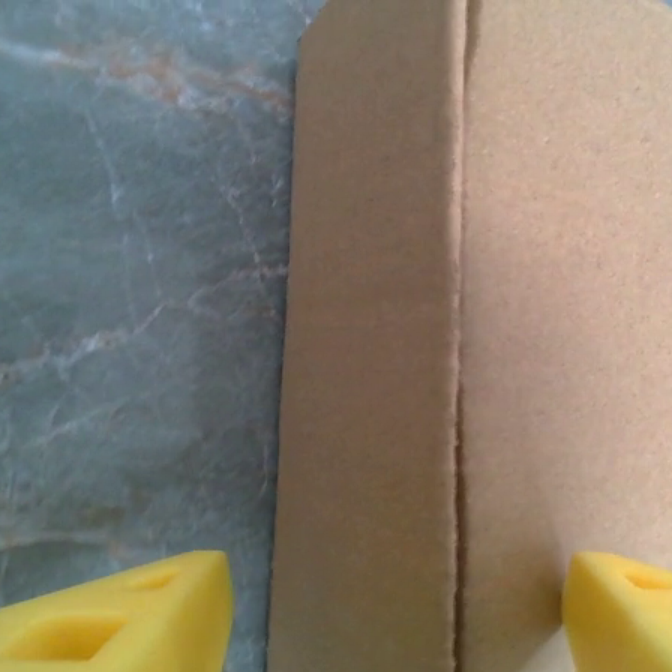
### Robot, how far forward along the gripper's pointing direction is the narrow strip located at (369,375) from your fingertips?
1.8 centimetres.

